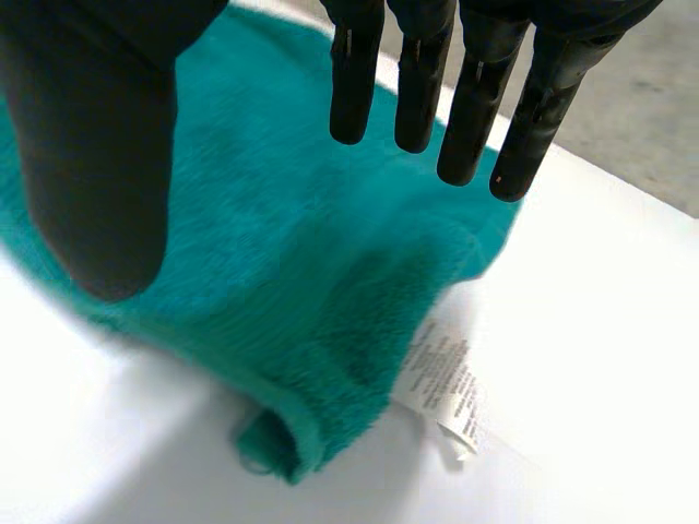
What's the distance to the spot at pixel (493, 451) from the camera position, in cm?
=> 17.5 centimetres
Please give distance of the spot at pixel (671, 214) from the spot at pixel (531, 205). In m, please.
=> 0.289 metres
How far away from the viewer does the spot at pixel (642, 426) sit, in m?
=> 0.210 metres
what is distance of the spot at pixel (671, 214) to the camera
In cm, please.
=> 53.0 centimetres
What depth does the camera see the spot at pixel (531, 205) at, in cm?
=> 37.3 centimetres
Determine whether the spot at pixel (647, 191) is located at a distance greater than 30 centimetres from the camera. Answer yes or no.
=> Yes
